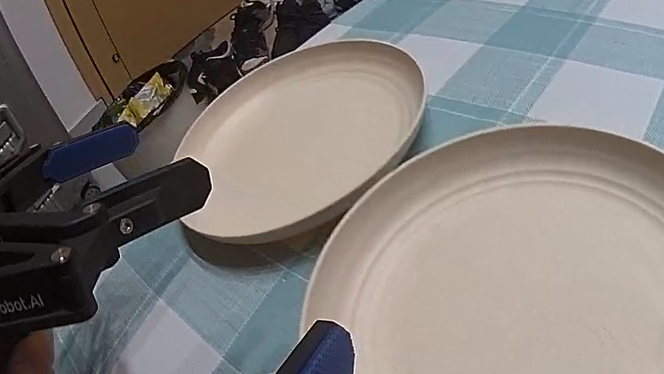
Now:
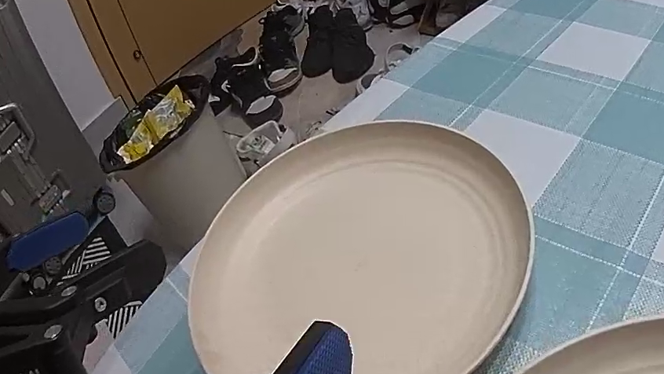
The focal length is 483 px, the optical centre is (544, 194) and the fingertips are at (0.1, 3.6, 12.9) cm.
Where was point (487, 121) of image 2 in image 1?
[409, 41]
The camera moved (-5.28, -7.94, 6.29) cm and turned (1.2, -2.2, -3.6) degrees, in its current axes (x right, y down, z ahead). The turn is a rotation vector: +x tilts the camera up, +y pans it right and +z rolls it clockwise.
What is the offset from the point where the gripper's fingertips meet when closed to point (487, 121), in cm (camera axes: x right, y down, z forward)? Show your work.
Match in image 1: (409, 41)
Lens distortion: too large to triangulate
Depth ≈ 33.5 cm
Right of the camera = (x - centre x) × depth / focal length = (487 - 544) × 33.5 / 483 = -4.0 cm
Down from the camera = (y - centre y) × depth / focal length = (121 - 194) × 33.5 / 483 = -5.1 cm
From the fingertips = (right, down, depth) - fingertips = (-4.0, -5.1, 33.5) - (0.1, 3.6, 12.9) = (-4.1, -8.7, 20.6) cm
If I closed now, would that point be between the fingertips? no
